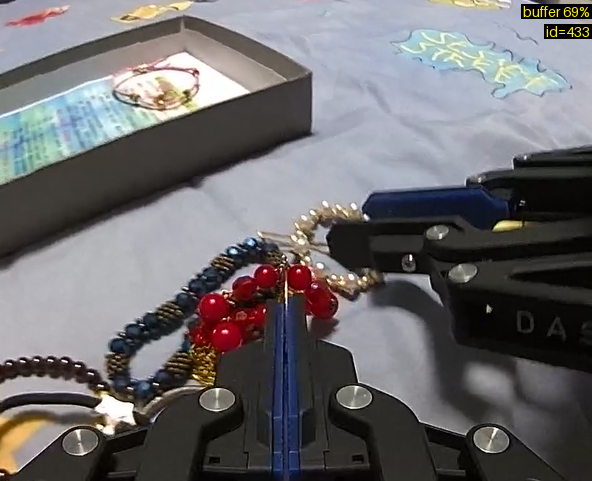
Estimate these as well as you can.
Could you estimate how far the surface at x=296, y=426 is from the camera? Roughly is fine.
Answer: around 8 centimeters
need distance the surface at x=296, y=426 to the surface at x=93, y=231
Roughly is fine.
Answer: around 14 centimeters
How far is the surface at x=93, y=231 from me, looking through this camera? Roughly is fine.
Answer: around 18 centimeters
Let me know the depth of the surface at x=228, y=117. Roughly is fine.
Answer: around 21 centimeters
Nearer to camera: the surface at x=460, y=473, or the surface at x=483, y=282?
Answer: the surface at x=460, y=473
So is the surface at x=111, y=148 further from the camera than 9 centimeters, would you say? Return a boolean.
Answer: true
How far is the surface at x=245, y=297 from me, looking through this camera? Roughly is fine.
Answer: around 14 centimeters
